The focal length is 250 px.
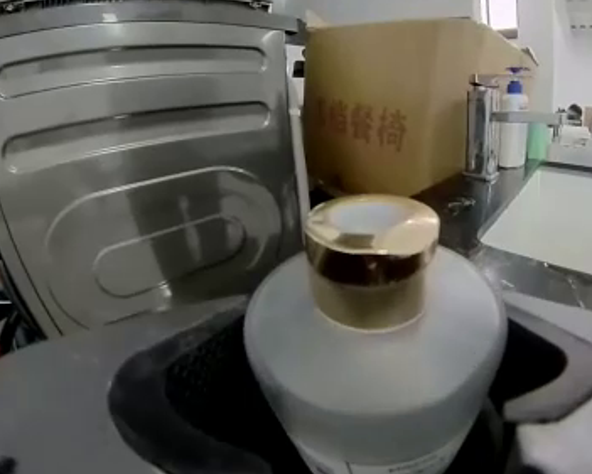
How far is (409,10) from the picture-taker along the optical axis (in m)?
0.739

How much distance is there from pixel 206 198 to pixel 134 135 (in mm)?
147

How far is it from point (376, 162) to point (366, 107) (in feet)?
0.437

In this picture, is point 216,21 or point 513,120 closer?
point 513,120

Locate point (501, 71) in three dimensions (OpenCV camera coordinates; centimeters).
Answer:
(40.3, -31.7, 32.0)

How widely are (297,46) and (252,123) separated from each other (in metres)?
0.908

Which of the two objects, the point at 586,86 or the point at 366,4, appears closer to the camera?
the point at 366,4

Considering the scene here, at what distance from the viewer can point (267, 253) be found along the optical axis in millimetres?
540

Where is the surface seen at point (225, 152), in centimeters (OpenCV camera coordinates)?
(-12.2, -13.4, 41.5)

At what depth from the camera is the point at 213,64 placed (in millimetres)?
344

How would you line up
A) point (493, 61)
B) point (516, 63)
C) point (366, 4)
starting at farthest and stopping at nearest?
1. point (366, 4)
2. point (516, 63)
3. point (493, 61)

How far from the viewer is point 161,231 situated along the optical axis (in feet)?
1.353

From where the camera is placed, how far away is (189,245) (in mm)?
447

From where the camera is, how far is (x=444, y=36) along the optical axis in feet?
0.982

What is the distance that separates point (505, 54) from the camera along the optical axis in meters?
0.303

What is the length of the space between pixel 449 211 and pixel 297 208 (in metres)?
0.327

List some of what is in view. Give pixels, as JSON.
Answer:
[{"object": "frosted bottle", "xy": [371, 358]}]

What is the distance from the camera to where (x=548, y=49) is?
2.351ft
